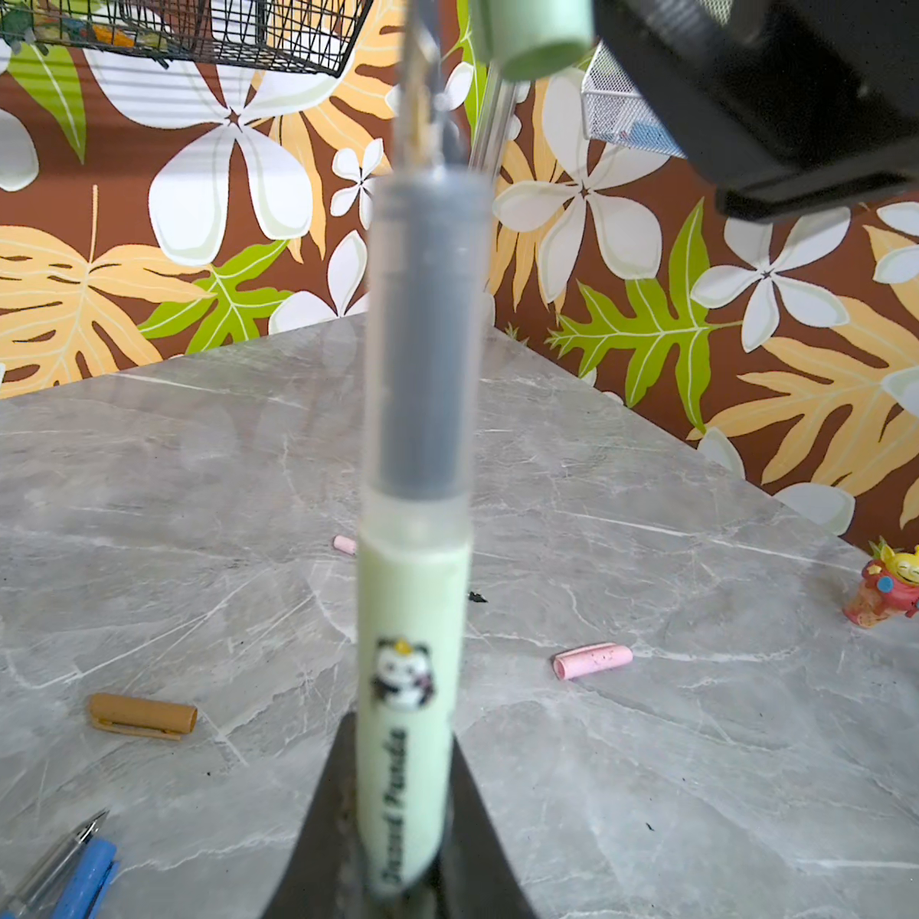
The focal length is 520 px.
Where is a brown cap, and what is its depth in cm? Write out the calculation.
Location: (142, 714)
Endpoints: (87, 710), (195, 725)
Apparent size = sqrt((195 - 87)**2 + (725 - 710)**2) = 109 px
Actual size ~ 6.0 cm
Depth = focal length * actual size / apparent size = 520 * 6.0 / 109 = 28.6 cm
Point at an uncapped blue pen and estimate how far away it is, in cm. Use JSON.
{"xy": [55, 868], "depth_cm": 23.9}
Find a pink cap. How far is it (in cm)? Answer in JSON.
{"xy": [592, 661], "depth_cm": 35.6}
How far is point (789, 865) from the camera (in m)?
0.290
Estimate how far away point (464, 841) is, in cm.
6.7
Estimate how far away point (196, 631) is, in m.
0.338
